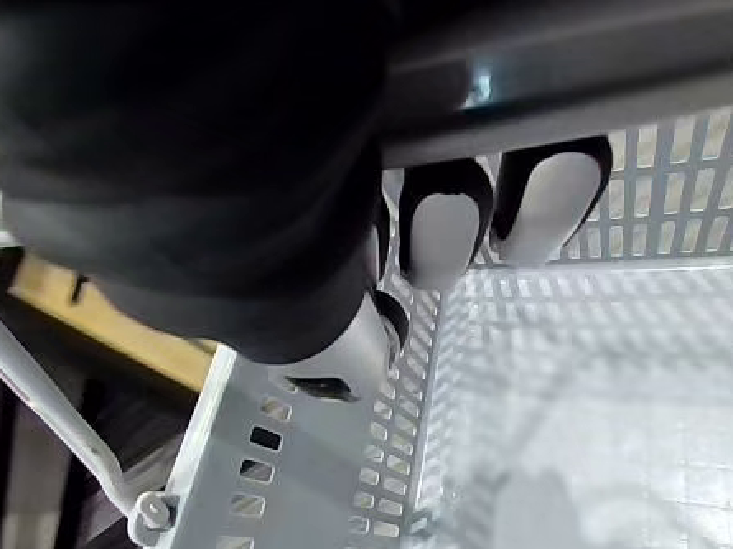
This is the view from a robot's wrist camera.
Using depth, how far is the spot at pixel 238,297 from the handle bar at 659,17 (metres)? My estimate is 0.065 m.
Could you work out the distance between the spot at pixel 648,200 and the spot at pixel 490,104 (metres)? 0.275 m or so.
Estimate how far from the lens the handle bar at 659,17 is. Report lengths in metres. It's roughly 0.066 m from the lens.
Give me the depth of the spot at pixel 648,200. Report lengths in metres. Roughly 0.305 m.
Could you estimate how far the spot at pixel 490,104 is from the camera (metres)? 0.074 m or so.
